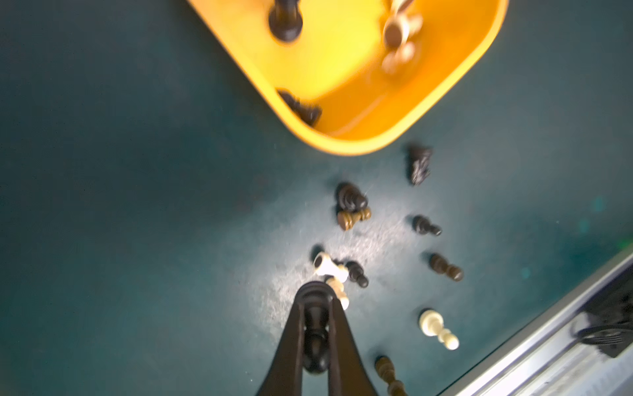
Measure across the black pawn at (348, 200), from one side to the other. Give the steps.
Physical size ≈ 2.1 cm
Edge pixels: (340, 208), (359, 191)
Size in the image = √((359 - 340)² + (208 - 191)²) = 25 px
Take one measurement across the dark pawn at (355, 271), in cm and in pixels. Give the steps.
Physical size ≈ 2.3 cm
Edge pixels: (350, 261), (363, 287)
Size in the image = √((363 - 350)² + (287 - 261)²) = 29 px
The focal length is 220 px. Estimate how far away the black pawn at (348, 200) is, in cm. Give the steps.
Depth = focal length · physical size / size in the image = 220 · 2.1 / 25 = 18.5 cm
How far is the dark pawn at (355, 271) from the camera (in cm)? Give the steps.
Depth = focal length · physical size / size in the image = 220 · 2.3 / 29 = 17.4 cm
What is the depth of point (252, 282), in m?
0.181
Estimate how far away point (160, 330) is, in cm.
17.1
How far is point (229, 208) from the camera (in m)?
0.174
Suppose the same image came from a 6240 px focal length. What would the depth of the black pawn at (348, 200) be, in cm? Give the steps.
Depth = focal length · physical size / size in the image = 6240 · 2.1 / 25 = 524.2 cm
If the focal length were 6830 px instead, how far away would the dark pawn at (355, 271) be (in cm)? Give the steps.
Depth = focal length · physical size / size in the image = 6830 · 2.3 / 29 = 541.7 cm
